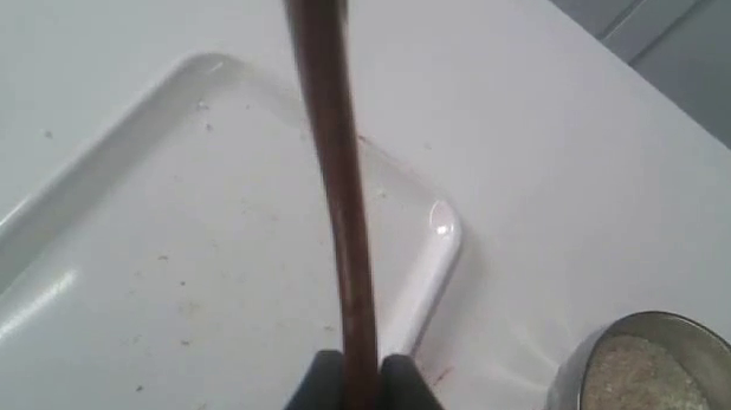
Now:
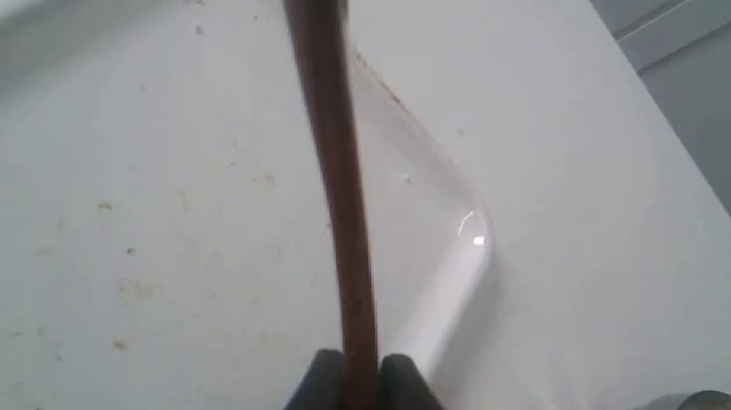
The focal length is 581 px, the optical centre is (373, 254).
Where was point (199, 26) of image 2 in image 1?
[208, 125]
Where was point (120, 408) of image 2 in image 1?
[190, 383]
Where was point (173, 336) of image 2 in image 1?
[219, 333]
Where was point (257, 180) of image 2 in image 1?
[265, 219]
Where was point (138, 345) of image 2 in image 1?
[197, 342]
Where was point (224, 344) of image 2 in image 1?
[254, 334]
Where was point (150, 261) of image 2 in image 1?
[197, 287]
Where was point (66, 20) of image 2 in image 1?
[122, 143]
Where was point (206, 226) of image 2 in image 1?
[232, 257]
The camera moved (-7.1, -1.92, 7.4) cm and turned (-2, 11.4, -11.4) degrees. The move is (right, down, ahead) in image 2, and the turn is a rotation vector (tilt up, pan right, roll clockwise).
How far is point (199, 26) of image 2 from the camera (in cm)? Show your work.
In image 1: (208, 125)
Lens distortion: small
With the camera's turn undone = (208, 125) rotated by (2, -11.4, 11.4) degrees = (107, 48)
Disparity in x = 107 − 199 = -92 px
Pixels from centre = 107 − 373 = -266 px
Depth = (focal length × move right − pixels from centre × move ahead) / disparity = (581 × (-7.1) − (-266) × 7.4) / (-92) = (-4125.1 − (-1968.4)) / (-92) = -2156.7 / (-92) = 23.4 cm
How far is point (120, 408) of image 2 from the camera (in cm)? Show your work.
In image 1: (190, 383)
Lens distortion: small
With the camera's turn undone = (190, 383) rotated by (2, -11.4, 11.4) degrees = (32, 319)
Disparity in y = 319 − 408 = -89 px
Pixels from centre = 319 − 254 = 65 px
Depth = (focal length × move down − pixels from centre × move ahead) / disparity = (581 × (-1.92) − 65 × 7.4) / (-89) = (-1115.52 − 481) / (-89) = -1596.52 / (-89) = 17.9 cm
